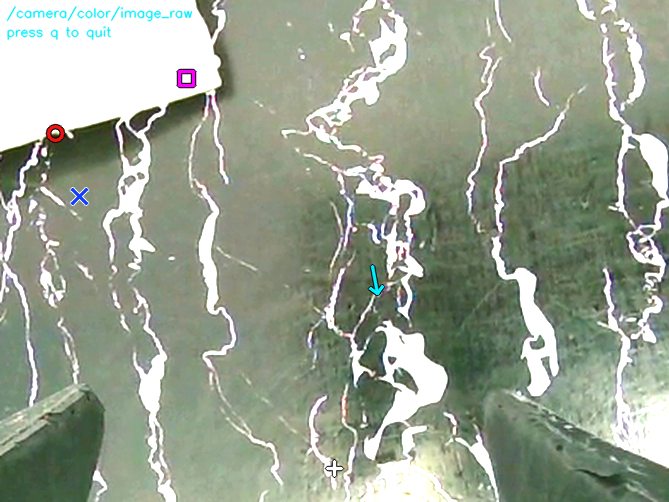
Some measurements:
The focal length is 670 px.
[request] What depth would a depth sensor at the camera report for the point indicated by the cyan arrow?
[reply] 29.9 cm
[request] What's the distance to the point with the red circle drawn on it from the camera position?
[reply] 35.9 cm
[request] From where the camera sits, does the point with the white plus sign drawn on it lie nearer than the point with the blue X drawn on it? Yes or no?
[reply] yes
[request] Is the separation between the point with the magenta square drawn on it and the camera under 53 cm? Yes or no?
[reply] yes
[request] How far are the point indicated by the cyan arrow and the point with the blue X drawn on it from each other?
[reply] 16.6 cm
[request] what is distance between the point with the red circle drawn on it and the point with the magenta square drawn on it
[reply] 8.5 cm
